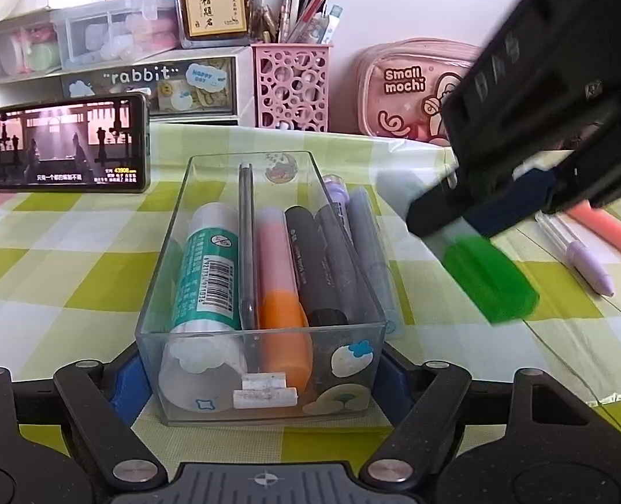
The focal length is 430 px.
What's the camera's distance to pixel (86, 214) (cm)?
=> About 27.3 cm from the camera.
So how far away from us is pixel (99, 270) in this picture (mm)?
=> I'd say 215 mm.
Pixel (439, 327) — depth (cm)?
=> Maybe 18.6 cm.
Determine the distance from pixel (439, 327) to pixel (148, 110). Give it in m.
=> approx 0.248 m
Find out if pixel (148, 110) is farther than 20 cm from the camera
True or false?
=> True.
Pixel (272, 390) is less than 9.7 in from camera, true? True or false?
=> True.
